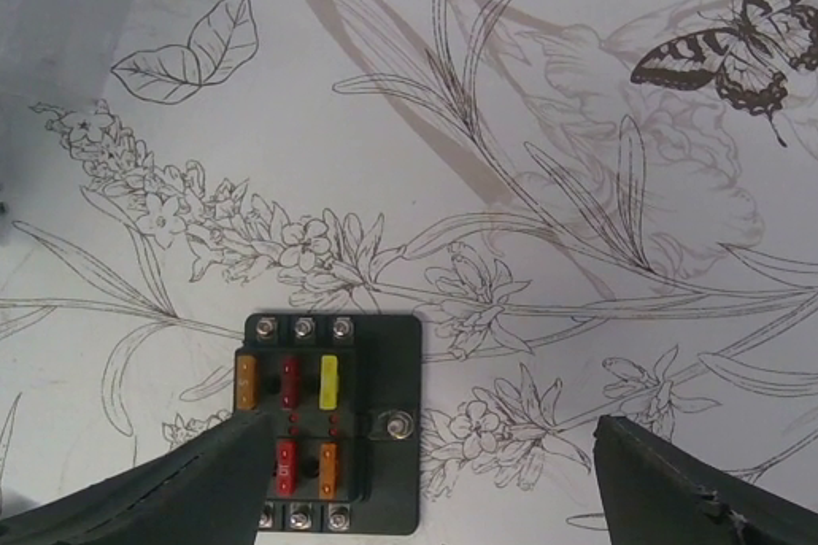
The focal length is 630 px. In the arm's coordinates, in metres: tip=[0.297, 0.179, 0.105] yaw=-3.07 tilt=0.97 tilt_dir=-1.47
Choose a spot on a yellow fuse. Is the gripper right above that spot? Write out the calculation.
Yellow fuse: at (331, 364)
Spot straight below the gripper: (441, 422)
Offset right in the picture: about -0.038 m
Offset up in the picture: about 0.021 m
Picture right, in the arm's axes = (cos(yaw), sin(yaw)) = (cos(-3.07), sin(-3.07)) = (-0.997, -0.072)
Picture up, in the arm's axes = (-sin(yaw), cos(yaw)) = (0.072, -0.997)
Move = offset right * picture right + offset up * picture up = -0.038 * (-0.997, -0.072) + 0.021 * (0.072, -0.997) = (0.039, -0.018) m
New position = tip + move = (0.297, 0.179) + (0.039, -0.018) = (0.336, 0.161) m
Distance to move = sqrt(0.039^2 + (-0.018)^2) = 0.043 m
Lined up (within 0.02 m)? 0.043 >= 0.02, so no
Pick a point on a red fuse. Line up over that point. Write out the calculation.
Red fuse: at (288, 448)
Spot straight below the gripper: (441, 422)
Offset right in the picture: about -0.053 m
Offset up in the picture: about -0.009 m
Picture right, in the arm's axes = (cos(yaw), sin(yaw)) = (cos(-3.07), sin(-3.07)) = (-0.997, -0.072)
Picture up, in the arm's axes = (-sin(yaw), cos(yaw)) = (0.072, -0.997)
Move = offset right * picture right + offset up * picture up = -0.053 * (-0.997, -0.072) + (-0.009) * (0.072, -0.997) = (0.052, 0.013) m
New position = tip + move = (0.297, 0.179) + (0.052, 0.013) = (0.349, 0.192) m
Distance to move = sqrt(0.052^2 + 0.013^2) = 0.054 m
Lined up before the move (within 0.02 m)? 0.054 >= 0.02, so no
